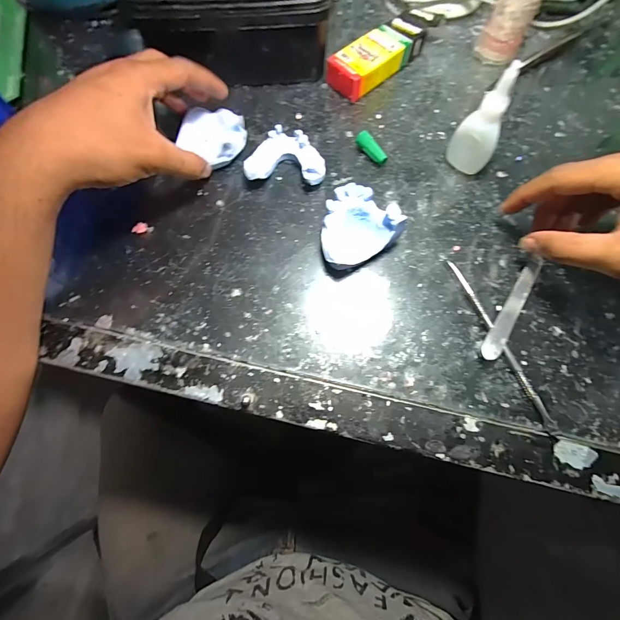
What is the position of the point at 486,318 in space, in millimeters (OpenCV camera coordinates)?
(131, 6, 249)

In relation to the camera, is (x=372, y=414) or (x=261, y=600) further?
(x=261, y=600)

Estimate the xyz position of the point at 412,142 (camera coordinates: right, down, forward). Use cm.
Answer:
(9.6, -15.7, 31.3)

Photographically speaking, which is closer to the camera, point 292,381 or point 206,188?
point 292,381

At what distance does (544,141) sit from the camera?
1.027 ft

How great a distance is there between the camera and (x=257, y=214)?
0.944 feet

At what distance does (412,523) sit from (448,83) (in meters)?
0.56

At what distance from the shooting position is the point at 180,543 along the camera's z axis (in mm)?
393

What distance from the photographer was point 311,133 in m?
0.32

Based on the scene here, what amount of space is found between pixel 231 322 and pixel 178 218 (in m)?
0.11

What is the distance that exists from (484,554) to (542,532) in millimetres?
151

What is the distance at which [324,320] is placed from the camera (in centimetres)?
25.5

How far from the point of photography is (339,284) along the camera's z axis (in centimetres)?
26.5

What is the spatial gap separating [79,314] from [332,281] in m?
0.20

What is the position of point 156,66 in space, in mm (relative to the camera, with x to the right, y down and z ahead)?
(-107, -171, 235)

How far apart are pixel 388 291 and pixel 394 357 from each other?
0.05 m

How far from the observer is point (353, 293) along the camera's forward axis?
0.26 metres

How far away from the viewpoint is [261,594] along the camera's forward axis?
0.29 meters

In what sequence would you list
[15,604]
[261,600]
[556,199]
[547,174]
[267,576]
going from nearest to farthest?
[547,174], [556,199], [261,600], [267,576], [15,604]

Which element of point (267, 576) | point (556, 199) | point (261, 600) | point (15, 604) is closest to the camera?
point (556, 199)

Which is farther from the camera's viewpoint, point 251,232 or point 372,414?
point 251,232

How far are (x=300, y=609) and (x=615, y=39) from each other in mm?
640

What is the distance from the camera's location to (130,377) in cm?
24.3
